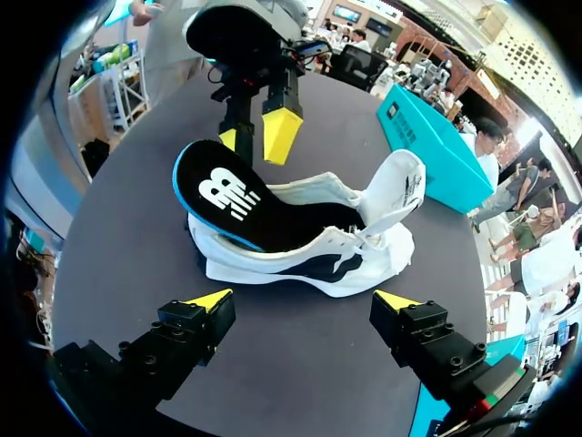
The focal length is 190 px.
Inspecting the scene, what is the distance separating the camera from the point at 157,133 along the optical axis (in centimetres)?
27.2

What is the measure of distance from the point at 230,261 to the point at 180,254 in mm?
103

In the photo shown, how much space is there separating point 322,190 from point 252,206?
75 mm

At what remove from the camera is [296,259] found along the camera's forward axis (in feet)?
0.50

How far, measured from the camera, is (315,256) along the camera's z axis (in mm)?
157

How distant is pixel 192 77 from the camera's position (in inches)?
15.92

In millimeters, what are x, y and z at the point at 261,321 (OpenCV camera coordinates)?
(-48, 112, 196)

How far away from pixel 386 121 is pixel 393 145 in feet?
0.37

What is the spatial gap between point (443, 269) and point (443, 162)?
0.739 ft

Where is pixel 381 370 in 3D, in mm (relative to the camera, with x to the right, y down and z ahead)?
(111, 208, 197)

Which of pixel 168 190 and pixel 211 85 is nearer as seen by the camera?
pixel 168 190

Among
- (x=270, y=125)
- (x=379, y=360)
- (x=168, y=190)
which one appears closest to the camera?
(x=270, y=125)

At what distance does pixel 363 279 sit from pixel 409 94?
0.65 meters

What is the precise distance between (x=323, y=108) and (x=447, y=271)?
1.690ft

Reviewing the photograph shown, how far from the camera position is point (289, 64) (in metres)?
0.12

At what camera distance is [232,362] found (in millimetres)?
162

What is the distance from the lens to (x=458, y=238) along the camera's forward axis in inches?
15.33

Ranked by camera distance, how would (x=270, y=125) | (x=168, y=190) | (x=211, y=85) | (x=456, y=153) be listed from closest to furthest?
1. (x=270, y=125)
2. (x=168, y=190)
3. (x=211, y=85)
4. (x=456, y=153)

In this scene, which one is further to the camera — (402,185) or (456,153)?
(456,153)

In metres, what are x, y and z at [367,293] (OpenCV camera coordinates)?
(0.091, 0.099, 0.248)

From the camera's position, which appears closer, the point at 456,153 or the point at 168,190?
the point at 168,190

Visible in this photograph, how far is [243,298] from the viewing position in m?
0.20

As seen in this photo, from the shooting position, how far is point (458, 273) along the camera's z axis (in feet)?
1.08
